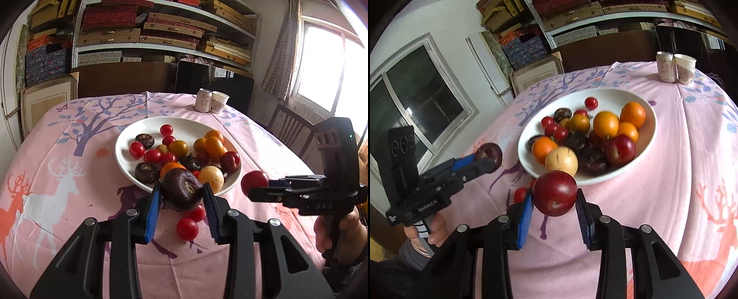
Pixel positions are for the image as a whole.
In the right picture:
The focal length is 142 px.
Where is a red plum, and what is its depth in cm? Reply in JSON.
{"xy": [555, 193], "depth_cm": 10.1}
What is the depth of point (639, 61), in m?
0.772
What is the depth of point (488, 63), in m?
1.164
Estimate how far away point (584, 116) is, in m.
0.238
